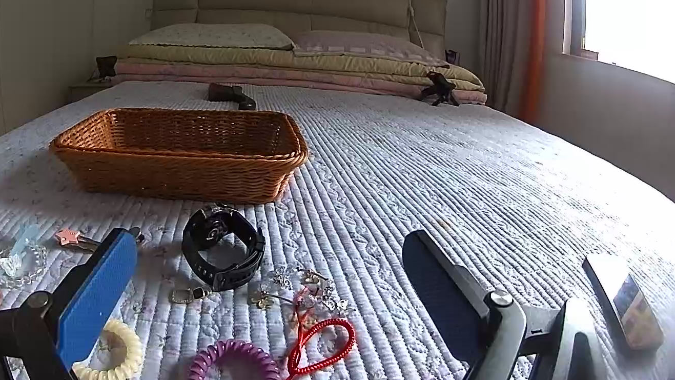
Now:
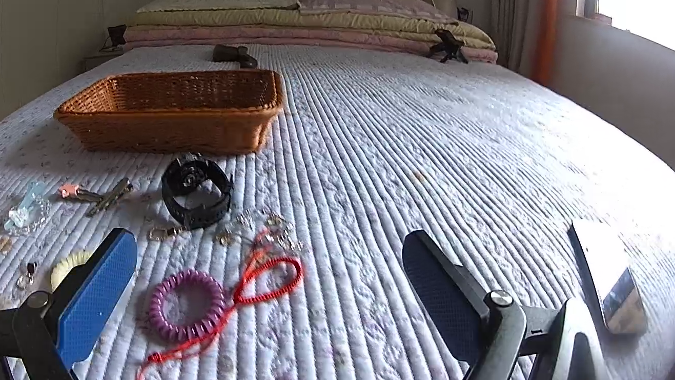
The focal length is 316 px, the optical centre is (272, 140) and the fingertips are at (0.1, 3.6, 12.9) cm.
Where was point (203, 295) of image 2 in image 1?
[249, 367]
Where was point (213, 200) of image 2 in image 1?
[243, 257]
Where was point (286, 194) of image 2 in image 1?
[316, 247]
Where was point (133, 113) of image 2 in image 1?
[136, 152]
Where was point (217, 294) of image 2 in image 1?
[270, 368]
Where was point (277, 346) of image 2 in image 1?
out of view
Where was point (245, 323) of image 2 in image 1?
out of view
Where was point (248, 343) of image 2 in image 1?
out of view
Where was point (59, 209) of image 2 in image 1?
[57, 259]
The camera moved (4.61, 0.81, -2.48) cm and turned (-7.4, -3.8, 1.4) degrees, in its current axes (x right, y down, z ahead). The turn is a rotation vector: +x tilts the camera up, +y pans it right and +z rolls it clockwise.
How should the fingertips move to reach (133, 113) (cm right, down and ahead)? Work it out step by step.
Same point in image 1: (136, 152)
Lens distortion: too large to triangulate
Estimated depth ≈ 31.7 cm
Right of the camera ≈ -15.1 cm
Down from the camera ≈ -2.9 cm
Offset = (right, down, depth) − fingertips = (-15.1, -2.9, 31.7) − (0.1, 3.6, 12.9) = (-15.2, -6.5, 18.8) cm
Between the fingers? no
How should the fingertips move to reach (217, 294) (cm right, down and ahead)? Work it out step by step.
Same point in image 1: (270, 368)
Lens distortion: too large to triangulate
Estimated depth ≈ 17.9 cm
Right of the camera ≈ -3.5 cm
Down from the camera ≈ 9.7 cm
Offset = (right, down, depth) − fingertips = (-3.5, 9.7, 17.9) − (0.1, 3.6, 12.9) = (-3.6, 6.1, 5.0) cm
Between the fingers? no
